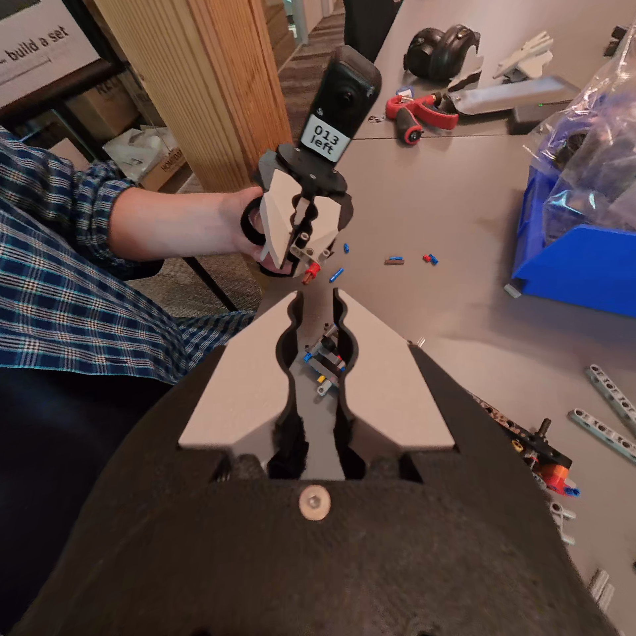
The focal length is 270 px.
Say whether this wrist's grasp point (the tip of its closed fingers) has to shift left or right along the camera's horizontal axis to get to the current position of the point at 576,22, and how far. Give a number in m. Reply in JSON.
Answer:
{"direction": "right", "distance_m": 0.592}

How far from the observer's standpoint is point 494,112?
0.48m

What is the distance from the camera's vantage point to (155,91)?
447 millimetres

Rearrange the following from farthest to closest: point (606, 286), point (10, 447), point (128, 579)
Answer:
point (606, 286), point (10, 447), point (128, 579)

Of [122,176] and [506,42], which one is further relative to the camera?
[506,42]

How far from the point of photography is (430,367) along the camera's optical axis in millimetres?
85

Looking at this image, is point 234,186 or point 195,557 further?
point 234,186

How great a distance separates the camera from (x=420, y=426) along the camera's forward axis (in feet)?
0.22

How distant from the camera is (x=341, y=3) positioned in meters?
3.84

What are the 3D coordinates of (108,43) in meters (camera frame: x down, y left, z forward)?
(-0.444, 0.338, 0.431)

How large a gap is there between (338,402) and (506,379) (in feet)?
0.52

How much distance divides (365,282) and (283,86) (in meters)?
3.31

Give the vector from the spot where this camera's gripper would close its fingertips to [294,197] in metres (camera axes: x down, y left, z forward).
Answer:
(-0.079, 0.019, 0.057)

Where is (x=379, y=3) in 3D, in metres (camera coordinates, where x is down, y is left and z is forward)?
(-0.918, -0.180, 0.778)

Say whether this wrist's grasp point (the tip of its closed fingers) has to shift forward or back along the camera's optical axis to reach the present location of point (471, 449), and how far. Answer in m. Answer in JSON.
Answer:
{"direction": "back", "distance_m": 0.090}

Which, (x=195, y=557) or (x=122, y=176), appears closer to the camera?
(x=195, y=557)

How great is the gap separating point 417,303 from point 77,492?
353mm

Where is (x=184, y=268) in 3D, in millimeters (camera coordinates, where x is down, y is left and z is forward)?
(-286, 780, 1554)

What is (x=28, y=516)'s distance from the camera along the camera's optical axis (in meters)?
0.18

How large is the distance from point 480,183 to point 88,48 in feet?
2.12

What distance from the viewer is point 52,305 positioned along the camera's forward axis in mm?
218

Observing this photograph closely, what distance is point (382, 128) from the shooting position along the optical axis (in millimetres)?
517

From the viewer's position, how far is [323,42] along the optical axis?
317.6 cm

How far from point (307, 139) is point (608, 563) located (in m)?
0.40

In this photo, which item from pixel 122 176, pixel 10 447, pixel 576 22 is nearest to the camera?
pixel 10 447

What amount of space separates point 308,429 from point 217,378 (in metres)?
0.20

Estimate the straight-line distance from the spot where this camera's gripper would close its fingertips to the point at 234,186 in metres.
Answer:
0.52
